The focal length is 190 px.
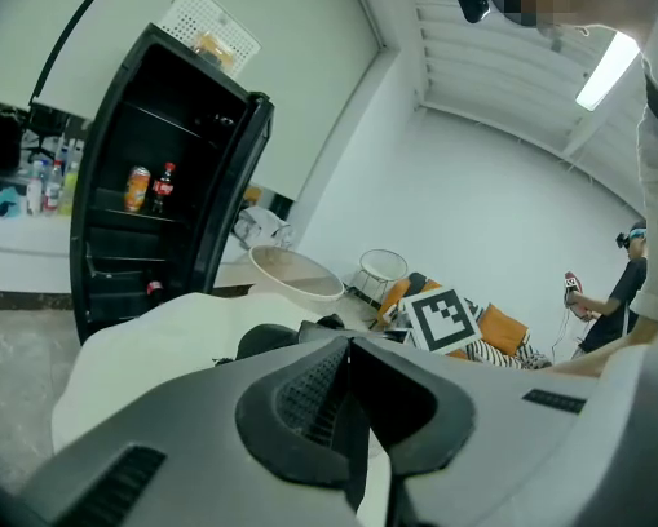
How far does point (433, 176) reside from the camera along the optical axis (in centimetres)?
199.9

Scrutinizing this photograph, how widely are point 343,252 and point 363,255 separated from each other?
10.04 inches

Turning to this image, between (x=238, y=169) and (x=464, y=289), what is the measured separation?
2359 mm

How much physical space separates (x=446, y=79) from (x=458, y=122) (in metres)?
0.567

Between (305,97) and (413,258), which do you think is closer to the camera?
(305,97)

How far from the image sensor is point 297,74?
3.089ft

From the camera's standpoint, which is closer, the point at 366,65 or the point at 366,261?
the point at 366,65

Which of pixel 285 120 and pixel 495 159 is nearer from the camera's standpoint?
pixel 285 120

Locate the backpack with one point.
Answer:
[272, 339]

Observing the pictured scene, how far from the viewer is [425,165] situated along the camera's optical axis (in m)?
2.028

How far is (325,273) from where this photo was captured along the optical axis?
140.7cm

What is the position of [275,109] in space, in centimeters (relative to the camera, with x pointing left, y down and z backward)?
(36.1, -96.9, -101.2)

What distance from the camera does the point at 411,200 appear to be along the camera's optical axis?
213.8cm

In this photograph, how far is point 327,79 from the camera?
110.9 centimetres

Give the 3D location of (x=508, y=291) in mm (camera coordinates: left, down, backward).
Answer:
(-1995, 369, -1687)

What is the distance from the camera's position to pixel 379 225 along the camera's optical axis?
7.650ft

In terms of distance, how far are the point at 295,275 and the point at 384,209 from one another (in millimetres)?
1438

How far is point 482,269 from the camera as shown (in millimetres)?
1819
